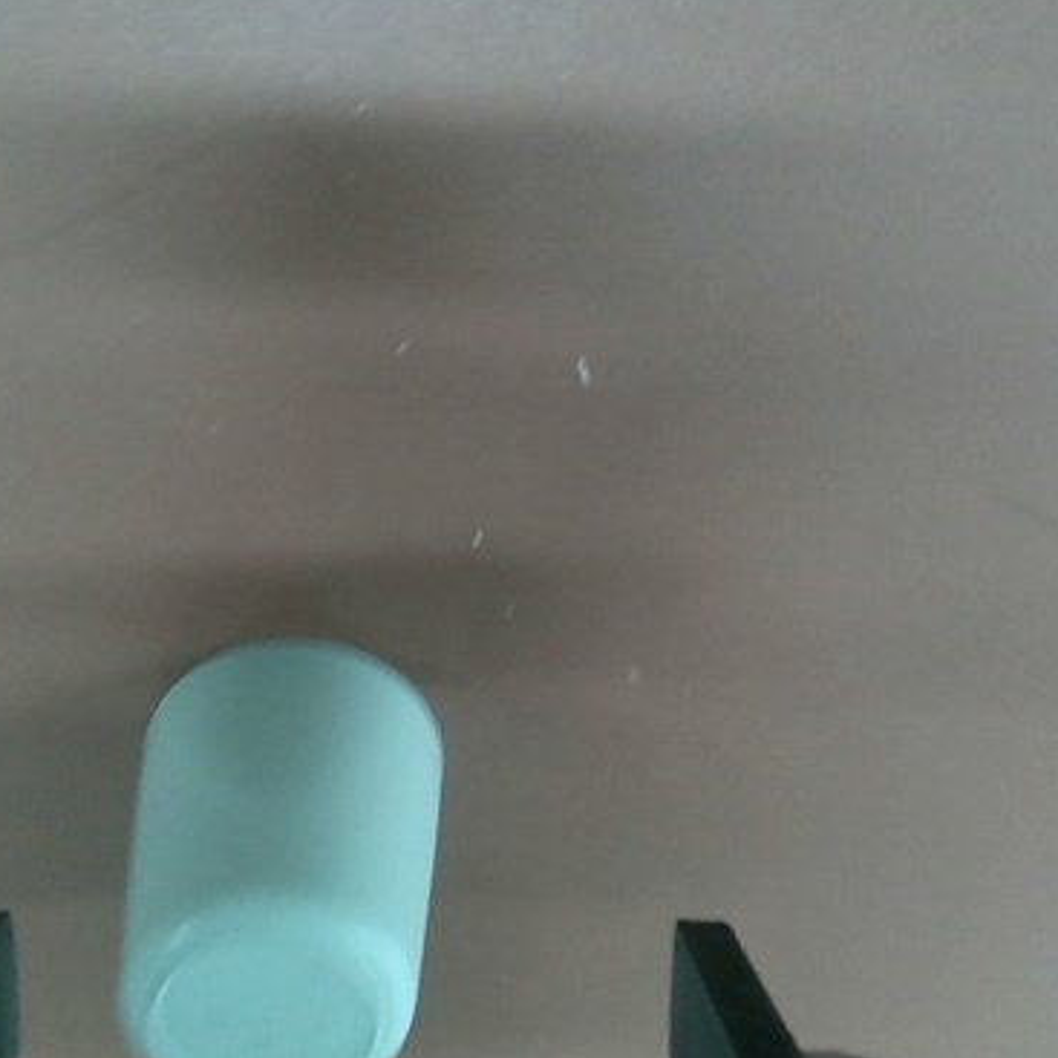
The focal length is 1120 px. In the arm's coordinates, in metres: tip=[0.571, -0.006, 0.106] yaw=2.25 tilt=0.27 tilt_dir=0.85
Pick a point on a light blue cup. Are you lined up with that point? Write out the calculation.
Light blue cup: pixel (292, 759)
Spot straight below the gripper: (358, 620)
Gap right in the image ~ -0.014 m
Gap up in the image ~ -0.014 m
Image right, in the arm's axes = (cos(yaw), sin(yaw)) = (cos(2.25), sin(2.25)) = (-0.628, 0.778)
Image up, in the arm's axes = (-sin(yaw), cos(yaw)) = (-0.778, -0.628)
Move = gap right * image right + gap up * image up = -0.014 * (-0.628, 0.778) + (-0.014) * (-0.778, -0.628) = (0.020, -0.002) m
Goal = tip + move = (0.571, -0.006) + (0.020, -0.002) = (0.591, -0.008) m
Length of the move = sqrt(0.020**2 + (-0.002)**2) = 0.02010 m
Lined up (within 0.02 m)? 0.02010 >= 0.02, so no
